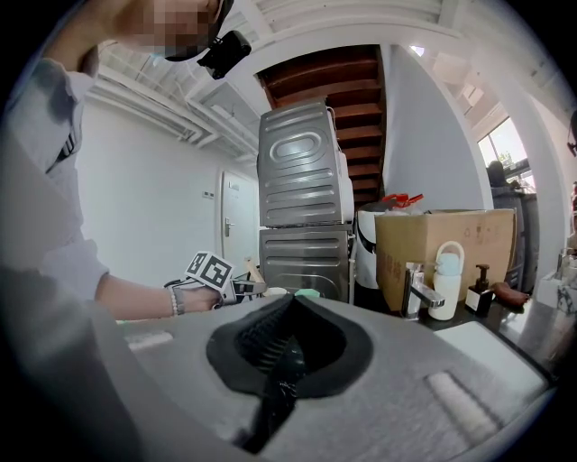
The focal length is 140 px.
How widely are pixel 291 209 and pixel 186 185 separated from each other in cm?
179.2

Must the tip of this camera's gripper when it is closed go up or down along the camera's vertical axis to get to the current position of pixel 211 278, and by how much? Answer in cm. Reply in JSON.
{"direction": "down", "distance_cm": 5.2}

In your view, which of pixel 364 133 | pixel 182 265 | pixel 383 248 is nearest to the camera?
pixel 383 248

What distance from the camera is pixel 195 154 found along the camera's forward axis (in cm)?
170.1

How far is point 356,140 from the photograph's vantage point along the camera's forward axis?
148.5 cm

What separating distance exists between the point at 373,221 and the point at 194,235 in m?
2.250

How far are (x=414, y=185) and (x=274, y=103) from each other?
176.5cm

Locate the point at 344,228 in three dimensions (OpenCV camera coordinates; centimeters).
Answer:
(26.6, 1.3, 64.0)

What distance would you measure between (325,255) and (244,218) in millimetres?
2387

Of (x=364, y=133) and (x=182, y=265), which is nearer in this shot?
(x=364, y=133)

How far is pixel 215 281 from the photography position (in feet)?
0.801

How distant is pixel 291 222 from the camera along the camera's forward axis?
73.6cm

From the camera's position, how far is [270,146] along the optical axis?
796 millimetres

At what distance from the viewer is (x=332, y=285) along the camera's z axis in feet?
2.153

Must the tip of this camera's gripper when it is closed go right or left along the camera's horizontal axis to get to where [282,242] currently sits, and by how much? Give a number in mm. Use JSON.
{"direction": "left", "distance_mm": 38}

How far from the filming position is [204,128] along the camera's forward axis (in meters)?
1.425

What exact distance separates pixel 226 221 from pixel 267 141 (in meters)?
1.856

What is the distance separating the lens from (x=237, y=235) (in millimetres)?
2545

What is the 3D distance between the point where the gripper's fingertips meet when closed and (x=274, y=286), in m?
0.737

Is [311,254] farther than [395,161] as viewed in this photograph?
No

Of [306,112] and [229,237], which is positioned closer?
[306,112]

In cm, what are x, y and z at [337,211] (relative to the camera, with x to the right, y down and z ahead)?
(23.3, -7.3, 65.3)

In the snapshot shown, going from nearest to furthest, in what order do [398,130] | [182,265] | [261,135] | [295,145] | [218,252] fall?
[295,145]
[261,135]
[398,130]
[182,265]
[218,252]

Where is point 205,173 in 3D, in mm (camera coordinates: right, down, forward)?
(-1377, -844, 1897)

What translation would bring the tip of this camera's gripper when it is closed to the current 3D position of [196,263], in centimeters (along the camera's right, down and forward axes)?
(-19.8, 2.9, 14.7)

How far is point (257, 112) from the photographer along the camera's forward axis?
1.433 m

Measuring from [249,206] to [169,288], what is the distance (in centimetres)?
284.9
